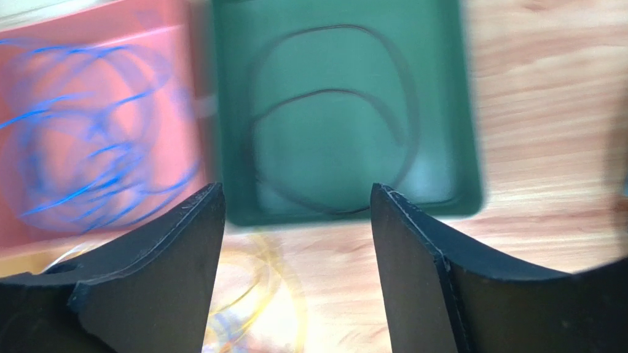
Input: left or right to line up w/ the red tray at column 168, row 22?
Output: Left
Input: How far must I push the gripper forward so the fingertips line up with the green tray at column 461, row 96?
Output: 12.9 centimeters
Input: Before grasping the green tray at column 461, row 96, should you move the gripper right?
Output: Yes
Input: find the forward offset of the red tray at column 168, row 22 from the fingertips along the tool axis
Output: 22.8 centimeters
